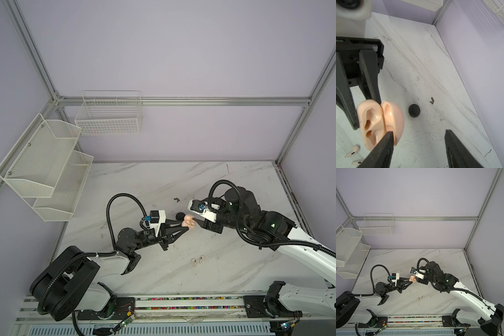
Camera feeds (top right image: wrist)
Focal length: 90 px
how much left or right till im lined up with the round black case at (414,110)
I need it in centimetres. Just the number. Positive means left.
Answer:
1.3
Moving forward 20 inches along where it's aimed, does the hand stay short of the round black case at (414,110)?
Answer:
Nope.
